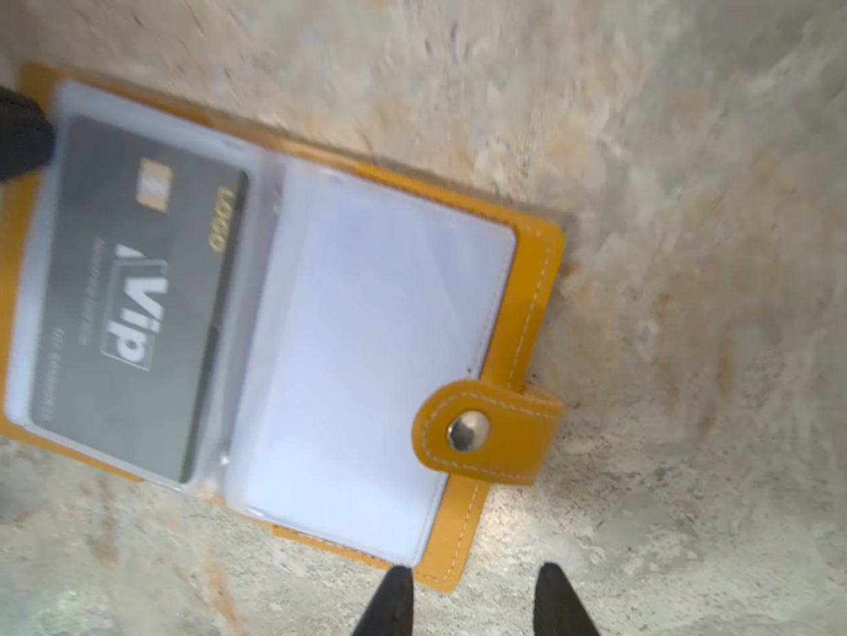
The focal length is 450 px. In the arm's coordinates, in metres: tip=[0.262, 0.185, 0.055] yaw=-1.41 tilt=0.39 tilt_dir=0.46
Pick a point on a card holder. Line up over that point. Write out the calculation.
Card holder: at (432, 292)
Where the gripper would land: (476, 505)
Gap right in the picture ≈ -0.011 m
Gap up in the picture ≈ 0.057 m
Picture right, in the arm's axes = (cos(yaw), sin(yaw)) = (cos(-1.41), sin(-1.41)) = (0.160, -0.987)
Picture up, in the arm's axes = (-sin(yaw), cos(yaw)) = (0.987, 0.160)
Move = gap right × picture right + gap up × picture up = -0.011 × (0.160, -0.987) + 0.057 × (0.987, 0.160) = (0.054, 0.020) m
New position = tip + move = (0.262, 0.185) + (0.054, 0.020) = (0.316, 0.205) m
Distance to move = √(0.054² + 0.020²) = 0.058 m
Lined up already (within 0.02 m)? 0.058 ≥ 0.02, so no
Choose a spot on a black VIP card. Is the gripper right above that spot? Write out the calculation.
Black VIP card: at (148, 205)
Where the gripper would land: (476, 505)
Gap right in the picture ≈ -0.087 m
Gap up in the picture ≈ 0.079 m
Picture right, in the arm's axes = (cos(yaw), sin(yaw)) = (cos(-1.41), sin(-1.41)) = (0.160, -0.987)
Picture up, in the arm's axes = (-sin(yaw), cos(yaw)) = (0.987, 0.160)
Move = gap right × picture right + gap up × picture up = -0.087 × (0.160, -0.987) + 0.079 × (0.987, 0.160) = (0.064, 0.099) m
New position = tip + move = (0.262, 0.185) + (0.064, 0.099) = (0.326, 0.284) m
Distance to move = √(0.064² + 0.099²) = 0.118 m
Lined up (within 0.02 m)? 0.118 ≥ 0.02, so no
